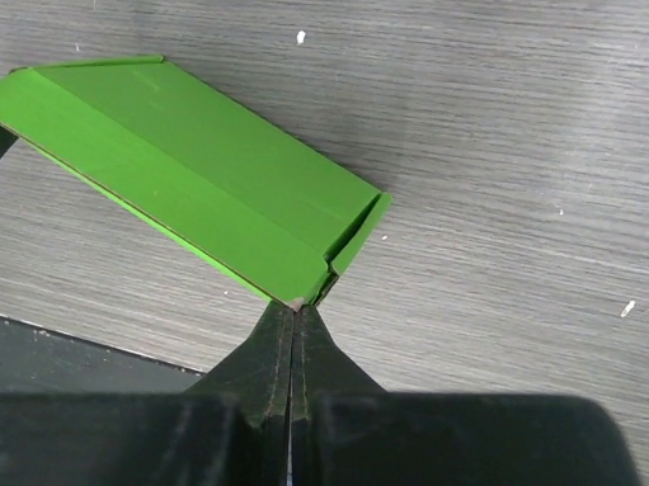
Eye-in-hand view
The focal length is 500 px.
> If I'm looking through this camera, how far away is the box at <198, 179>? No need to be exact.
roughly 16 cm
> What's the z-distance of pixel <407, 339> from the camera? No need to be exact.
roughly 25 cm
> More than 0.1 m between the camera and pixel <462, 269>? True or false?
true
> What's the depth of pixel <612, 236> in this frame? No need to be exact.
roughly 21 cm
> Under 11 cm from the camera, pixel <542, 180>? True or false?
false
